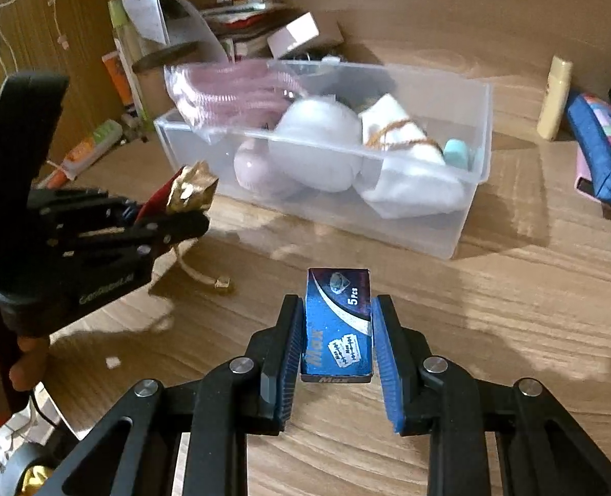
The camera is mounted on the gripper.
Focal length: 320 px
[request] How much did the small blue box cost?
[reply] Can't tell from the photo.
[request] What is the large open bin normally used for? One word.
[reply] Storage
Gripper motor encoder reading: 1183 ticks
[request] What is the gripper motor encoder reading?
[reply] The gripper motor encoder reads 1183 ticks.
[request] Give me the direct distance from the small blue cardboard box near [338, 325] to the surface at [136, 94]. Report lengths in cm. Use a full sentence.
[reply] The estimated distance from the surface at [136, 94] to the small blue cardboard box near [338, 325] is 44.4cm.
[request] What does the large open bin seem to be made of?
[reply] Translucent plastic
